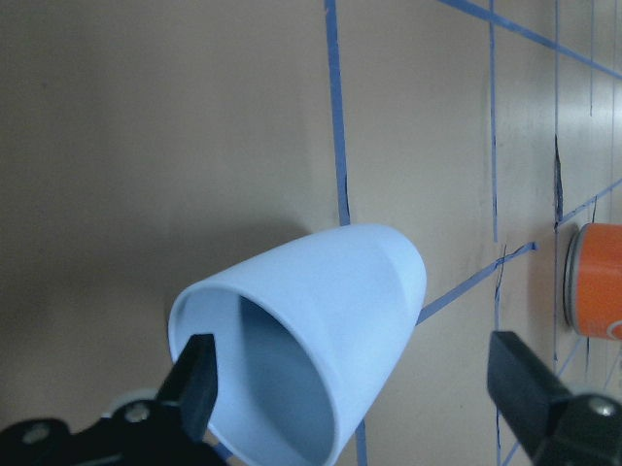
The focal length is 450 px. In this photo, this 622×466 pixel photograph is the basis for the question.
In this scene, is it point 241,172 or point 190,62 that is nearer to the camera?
point 190,62

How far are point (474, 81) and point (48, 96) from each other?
0.382 metres

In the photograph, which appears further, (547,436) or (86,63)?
(86,63)

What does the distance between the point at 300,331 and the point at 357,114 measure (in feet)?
0.561

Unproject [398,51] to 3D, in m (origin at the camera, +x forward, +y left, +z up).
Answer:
(0.315, -0.059, 0.126)

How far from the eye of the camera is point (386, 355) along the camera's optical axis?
0.176 meters

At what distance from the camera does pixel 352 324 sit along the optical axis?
0.532 feet

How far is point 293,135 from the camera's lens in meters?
0.232

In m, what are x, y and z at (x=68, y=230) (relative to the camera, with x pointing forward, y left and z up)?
(0.147, 0.081, 0.001)

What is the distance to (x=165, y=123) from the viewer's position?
174 mm

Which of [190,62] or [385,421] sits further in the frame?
[385,421]

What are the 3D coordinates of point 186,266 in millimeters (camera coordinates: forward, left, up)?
(182, 52, -14)

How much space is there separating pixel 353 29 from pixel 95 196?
0.620 feet

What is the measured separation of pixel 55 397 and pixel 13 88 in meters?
0.097

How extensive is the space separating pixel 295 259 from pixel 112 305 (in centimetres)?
6.7

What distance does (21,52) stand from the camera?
5.34 inches

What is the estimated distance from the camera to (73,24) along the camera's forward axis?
0.147 meters

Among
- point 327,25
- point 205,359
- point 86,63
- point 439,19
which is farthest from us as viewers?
point 439,19

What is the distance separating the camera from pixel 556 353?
67.8 centimetres

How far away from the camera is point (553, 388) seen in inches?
4.24

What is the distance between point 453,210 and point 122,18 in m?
0.303

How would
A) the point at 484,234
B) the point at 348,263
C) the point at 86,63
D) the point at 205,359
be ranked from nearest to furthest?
the point at 205,359 → the point at 86,63 → the point at 348,263 → the point at 484,234

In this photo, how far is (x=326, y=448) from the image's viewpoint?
16.8 cm
